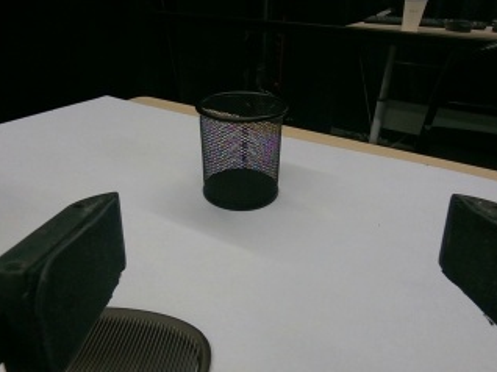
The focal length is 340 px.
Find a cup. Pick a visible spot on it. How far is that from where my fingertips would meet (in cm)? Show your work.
Where the fingertips would meet: pixel (277, 203), depth ≈ 11.2 cm
Cup: pixel (233, 107), depth ≈ 36.0 cm
Ahead = object depth - fingertip depth = 36.0 - 11.2 = 24.8 cm
Right of the fingertips ≈ -2.7 cm
Down from the fingertips ≈ -8.8 cm
Distance = √(ahead² + right² + down²) = √(24.8² + (-2.7)² + (-8.8)²) = 26.5 cm
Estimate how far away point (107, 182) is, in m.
0.388
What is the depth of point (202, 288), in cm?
25.5
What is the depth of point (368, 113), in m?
2.072
